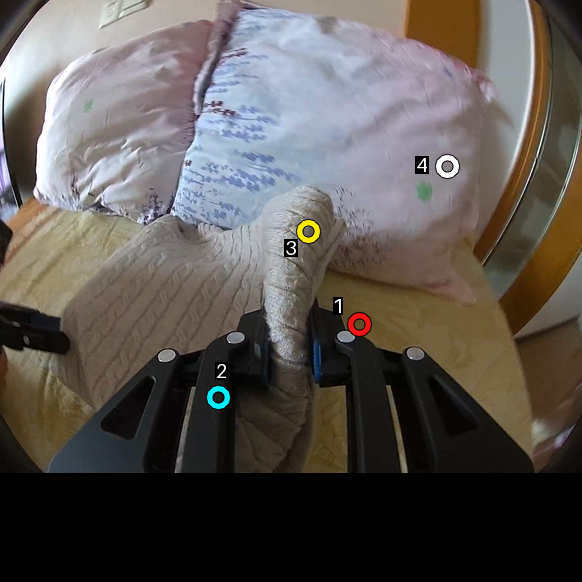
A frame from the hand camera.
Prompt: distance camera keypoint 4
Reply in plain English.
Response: From where the picture was taken, keypoint 4 is about 21.2 centimetres away.

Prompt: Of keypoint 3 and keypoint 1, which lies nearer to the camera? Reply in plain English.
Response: Of the two, keypoint 3 and keypoint 1, the one nearest the camera is keypoint 3.

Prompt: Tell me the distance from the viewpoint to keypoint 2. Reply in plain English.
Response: Judging by eye, keypoint 2 is 4.8 centimetres from the camera.

